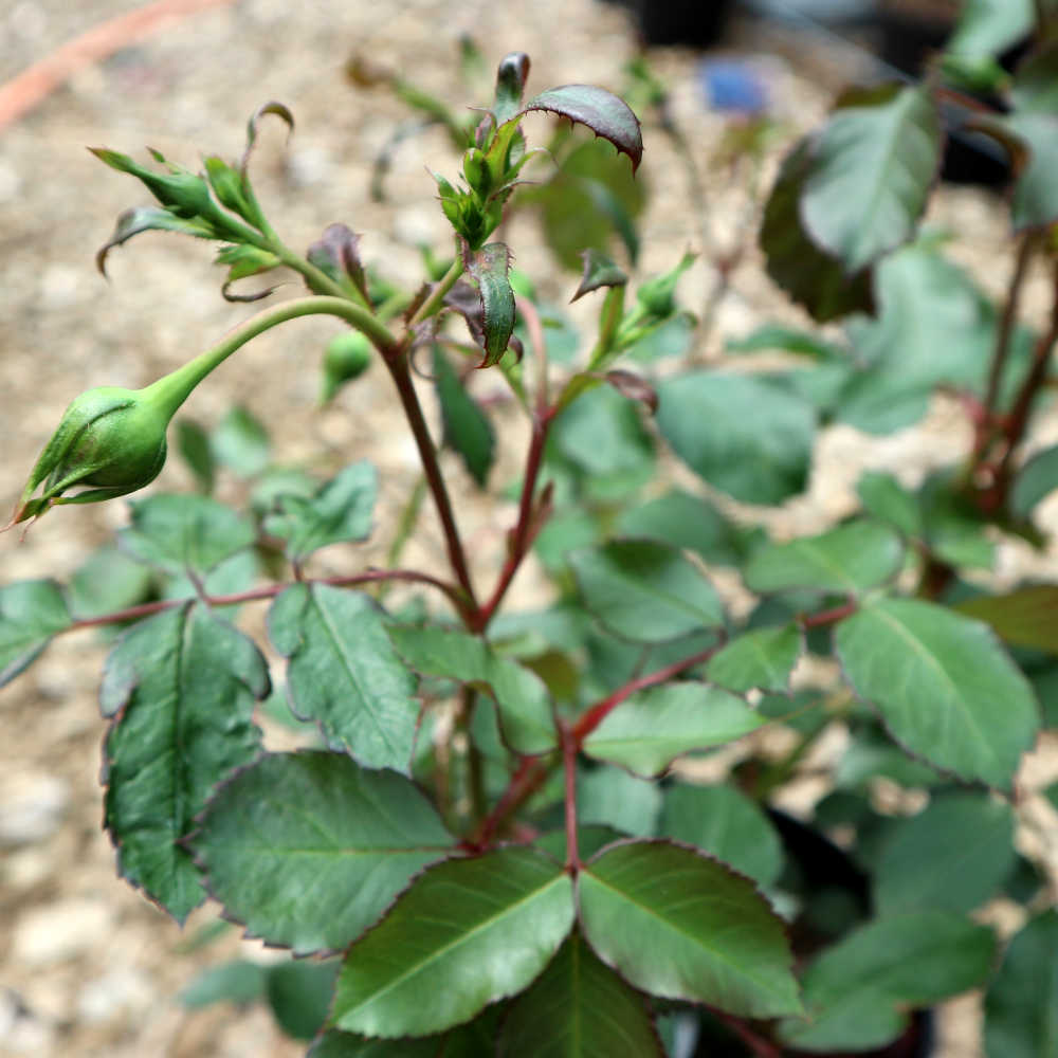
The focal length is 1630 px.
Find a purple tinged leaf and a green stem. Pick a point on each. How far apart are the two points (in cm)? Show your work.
Purple tinged leaf: pixel (594, 115), depth ≈ 29.3 cm
Green stem: pixel (255, 327), depth ≈ 28.9 cm
Difference across the image ≈ 7.2 cm
Depth difference = 29.3 − 28.9 = 0.4 cm
Total distance = √(difference across the image² + depth difference²) = √(7.2² + 0.4²) = 7.2 cm
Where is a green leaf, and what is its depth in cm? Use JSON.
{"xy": [176, 740], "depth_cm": 35.9}
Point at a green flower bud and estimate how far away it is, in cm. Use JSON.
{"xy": [101, 450], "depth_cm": 28.5}
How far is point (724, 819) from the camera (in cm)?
50.1
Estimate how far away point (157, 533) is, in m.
0.416
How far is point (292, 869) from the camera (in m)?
0.360
